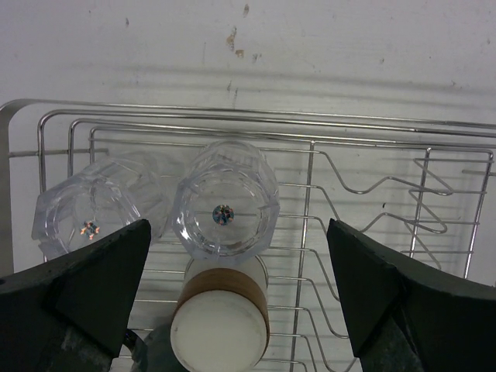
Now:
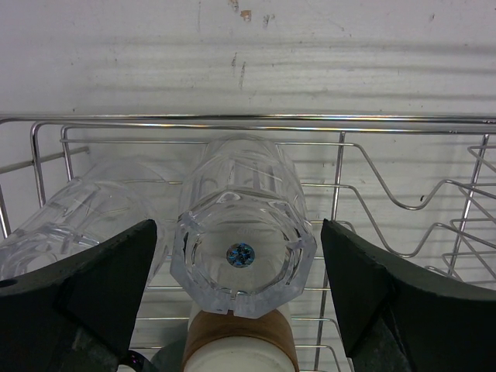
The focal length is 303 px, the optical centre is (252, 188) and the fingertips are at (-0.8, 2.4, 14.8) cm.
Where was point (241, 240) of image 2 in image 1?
[224, 203]
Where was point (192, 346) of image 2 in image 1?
[183, 297]
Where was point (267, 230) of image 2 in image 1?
[245, 196]
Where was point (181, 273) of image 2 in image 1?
[178, 226]
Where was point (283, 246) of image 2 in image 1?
[256, 208]
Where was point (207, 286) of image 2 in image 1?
[197, 239]
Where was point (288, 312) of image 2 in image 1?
[265, 288]
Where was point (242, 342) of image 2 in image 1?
[223, 293]
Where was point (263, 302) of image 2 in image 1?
[241, 254]
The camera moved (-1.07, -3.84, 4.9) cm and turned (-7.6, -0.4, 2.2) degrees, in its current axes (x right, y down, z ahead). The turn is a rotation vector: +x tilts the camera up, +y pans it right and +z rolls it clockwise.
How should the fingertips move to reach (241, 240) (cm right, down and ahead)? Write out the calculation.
In image 1: (224, 203)
Lens distortion: small
With the camera's turn undone = (224, 203) rotated by (7.6, 0.4, -2.2) degrees = (226, 164)
Shift in y = 164 − 240 = -76 px
Pixels from centre = 164 − 188 = -24 px
Depth = (focal length × move down − pixels from centre × move ahead) / shift = (303 × (-3.84) − (-24) × 4.9) / (-76) = (-1163.52 − (-117.6)) / (-76) = -1045.92 / (-76) = 13.8 cm
Right of the camera = (x − centre x) × depth / focal length = (241 − 252) × 13.8 / 303 = -0.5 cm
Down from the camera = (y − centre y) × depth / focal length = (240 − 188) × 13.8 / 303 = 2.4 cm
From the fingertips = (right, down, depth) − fingertips = (-0.5, 2.4, 13.8) − (-0.8, 2.4, 14.8) = (0.3, 0.0, -1.0) cm
Between the fingers? yes
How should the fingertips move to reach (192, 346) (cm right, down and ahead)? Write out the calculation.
In image 1: (183, 297)
Lens distortion: small
With the camera's turn undone = (183, 297) rotated by (7.6, 0.4, -2.2) degrees = (191, 256)
Shift in y = 256 − 346 = -90 px
Pixels from centre = 256 − 188 = 68 px
Depth = (focal length × move down − pixels from centre × move ahead) / shift = (303 × (-3.84) − 68 × 4.9) / (-90) = (-1163.52 − 333.2) / (-90) = -1496.72 / (-90) = 16.6 cm
Right of the camera = (x − centre x) × depth / focal length = (192 − 252) × 16.6 / 303 = -3.3 cm
Down from the camera = (y − centre y) × depth / focal length = (346 − 188) × 16.6 / 303 = 8.7 cm
From the fingertips = (right, down, depth) − fingertips = (-3.3, 8.7, 16.6) − (-0.8, 2.4, 14.8) = (-2.5, 6.3, 1.8) cm
Between the fingers? no
